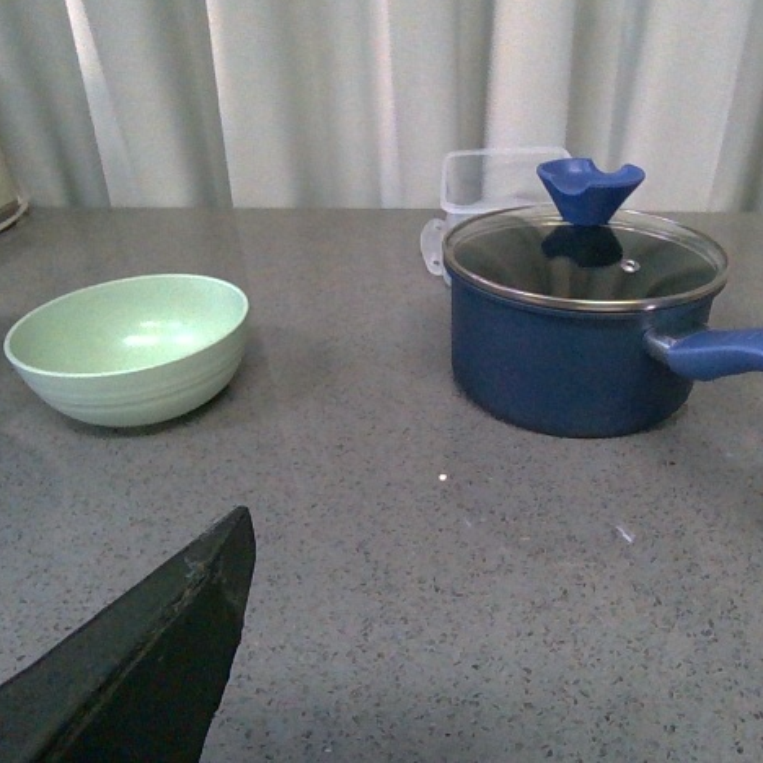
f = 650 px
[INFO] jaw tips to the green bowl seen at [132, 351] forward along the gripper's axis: 32 centimetres
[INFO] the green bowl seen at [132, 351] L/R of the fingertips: left
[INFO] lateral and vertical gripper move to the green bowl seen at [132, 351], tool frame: left 23 centimetres, down 13 centimetres
